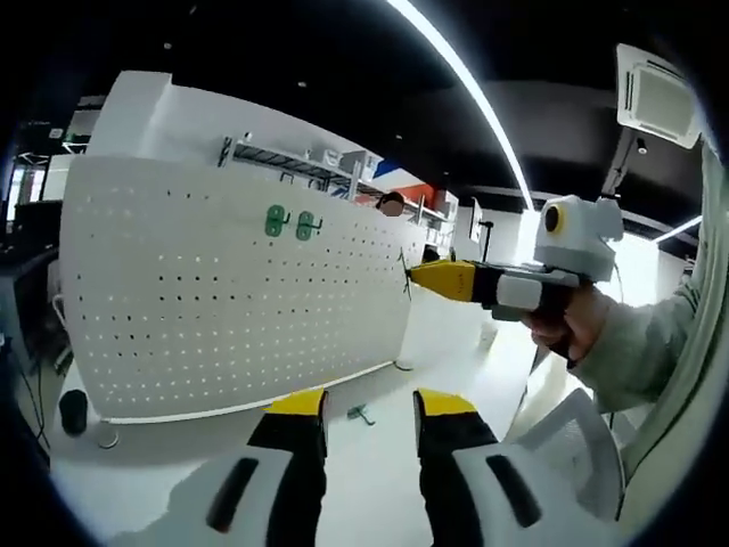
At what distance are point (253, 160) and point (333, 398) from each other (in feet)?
9.019

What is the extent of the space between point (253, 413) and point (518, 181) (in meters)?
4.425

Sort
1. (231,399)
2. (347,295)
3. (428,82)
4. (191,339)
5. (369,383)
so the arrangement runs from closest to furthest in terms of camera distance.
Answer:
(191,339) < (231,399) < (347,295) < (369,383) < (428,82)

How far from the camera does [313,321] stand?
40.3 cm

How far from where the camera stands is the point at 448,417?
7.4 centimetres

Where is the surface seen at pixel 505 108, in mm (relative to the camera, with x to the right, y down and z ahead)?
(1532, -1905, 1876)

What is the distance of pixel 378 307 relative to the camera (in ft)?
1.715

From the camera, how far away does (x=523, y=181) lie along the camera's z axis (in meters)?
3.156

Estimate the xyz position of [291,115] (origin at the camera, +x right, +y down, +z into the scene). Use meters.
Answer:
(-1.001, -2.098, 2.474)

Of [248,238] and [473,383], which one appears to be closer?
[248,238]

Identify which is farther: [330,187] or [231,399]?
[330,187]

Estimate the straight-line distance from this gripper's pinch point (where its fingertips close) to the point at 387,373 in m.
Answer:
0.484

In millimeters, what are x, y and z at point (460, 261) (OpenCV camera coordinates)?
(69, -13, 172)

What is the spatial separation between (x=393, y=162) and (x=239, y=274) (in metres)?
4.387

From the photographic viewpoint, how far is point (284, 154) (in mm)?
2129

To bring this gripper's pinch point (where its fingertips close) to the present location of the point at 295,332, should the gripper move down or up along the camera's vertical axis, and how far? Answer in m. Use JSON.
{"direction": "down", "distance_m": 0.038}

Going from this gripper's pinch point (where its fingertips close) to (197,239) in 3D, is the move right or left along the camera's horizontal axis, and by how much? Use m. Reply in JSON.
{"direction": "left", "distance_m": 0.207}

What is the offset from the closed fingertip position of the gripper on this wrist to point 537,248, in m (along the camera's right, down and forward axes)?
(0.161, -0.078, 0.062)

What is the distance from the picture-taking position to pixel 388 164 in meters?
4.119

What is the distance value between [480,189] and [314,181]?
3.674 metres

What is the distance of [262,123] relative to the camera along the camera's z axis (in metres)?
2.251

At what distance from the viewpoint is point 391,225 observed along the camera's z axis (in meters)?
0.489

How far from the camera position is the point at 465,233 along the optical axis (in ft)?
17.227

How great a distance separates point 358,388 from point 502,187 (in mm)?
5361

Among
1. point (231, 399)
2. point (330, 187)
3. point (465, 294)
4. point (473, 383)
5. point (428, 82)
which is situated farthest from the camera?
point (330, 187)

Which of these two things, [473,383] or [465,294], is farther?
[473,383]

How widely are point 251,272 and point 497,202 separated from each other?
5.914 m
